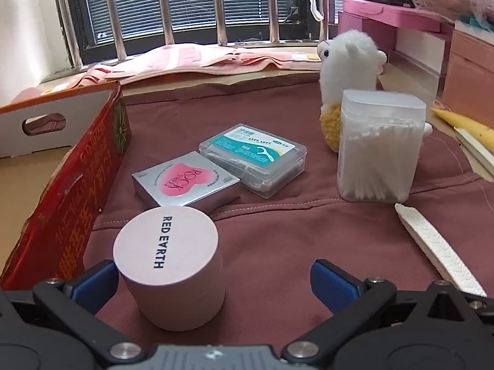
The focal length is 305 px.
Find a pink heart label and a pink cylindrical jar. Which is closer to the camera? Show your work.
Pink heart label: pixel (186, 185), depth ≈ 23.7 cm
Pink cylindrical jar: pixel (172, 272), depth ≈ 13.6 cm
Compare the depths: 13.6 < 23.7
Answer: pink cylindrical jar
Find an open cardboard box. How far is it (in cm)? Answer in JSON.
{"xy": [71, 206], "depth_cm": 18.2}
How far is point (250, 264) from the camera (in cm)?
19.0
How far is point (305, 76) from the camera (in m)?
0.416
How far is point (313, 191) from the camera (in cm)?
24.0
